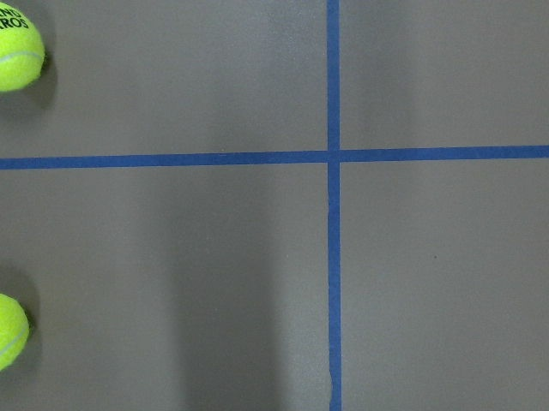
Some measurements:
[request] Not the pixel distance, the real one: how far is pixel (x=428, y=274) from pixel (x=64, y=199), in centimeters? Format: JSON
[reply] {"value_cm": 31.8}
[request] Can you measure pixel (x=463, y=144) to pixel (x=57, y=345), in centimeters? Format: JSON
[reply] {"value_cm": 38.9}
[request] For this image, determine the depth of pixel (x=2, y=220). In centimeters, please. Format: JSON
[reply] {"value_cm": 35.3}
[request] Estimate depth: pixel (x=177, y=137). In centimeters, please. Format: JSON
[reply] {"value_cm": 33.9}
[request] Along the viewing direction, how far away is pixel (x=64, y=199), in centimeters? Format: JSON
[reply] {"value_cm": 34.8}
